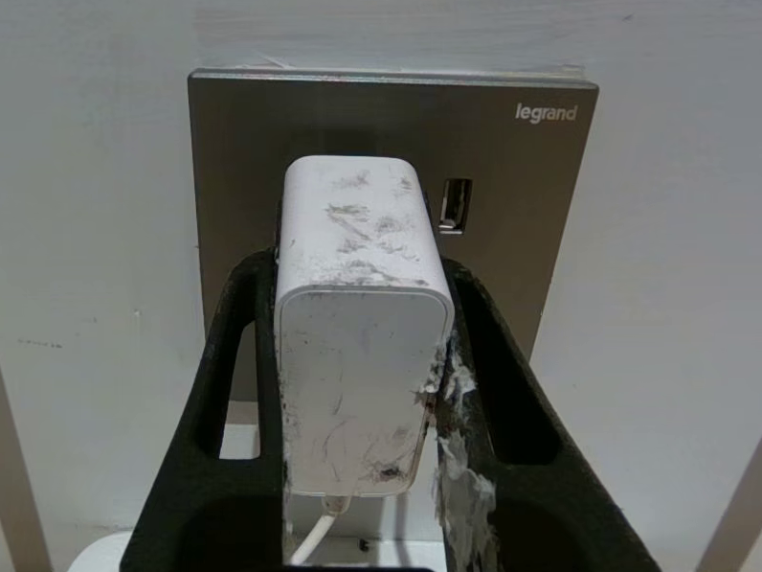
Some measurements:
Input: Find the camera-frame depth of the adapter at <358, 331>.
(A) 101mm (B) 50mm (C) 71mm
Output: A
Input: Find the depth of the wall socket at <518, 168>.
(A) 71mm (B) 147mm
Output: B
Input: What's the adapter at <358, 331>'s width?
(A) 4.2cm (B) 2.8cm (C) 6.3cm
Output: B
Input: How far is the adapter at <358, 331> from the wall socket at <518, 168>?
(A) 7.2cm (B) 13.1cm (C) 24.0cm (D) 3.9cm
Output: A
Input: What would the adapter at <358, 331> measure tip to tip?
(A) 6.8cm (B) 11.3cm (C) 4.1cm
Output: A
